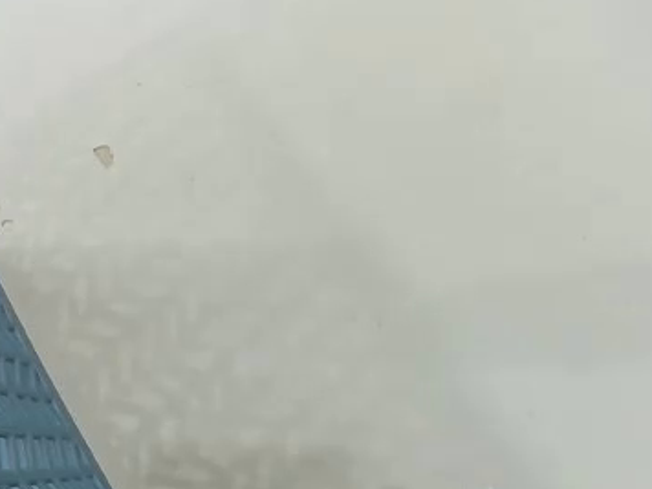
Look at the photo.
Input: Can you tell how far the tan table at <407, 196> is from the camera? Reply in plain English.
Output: The tan table at <407, 196> sits about 26.8 centimeters away.
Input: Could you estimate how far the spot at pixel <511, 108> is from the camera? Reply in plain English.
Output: Depth: 27.5 centimeters.
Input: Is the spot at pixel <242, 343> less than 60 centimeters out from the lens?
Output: Yes
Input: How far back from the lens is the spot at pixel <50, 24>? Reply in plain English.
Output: The camera is 30.6 centimeters from the spot at pixel <50, 24>.
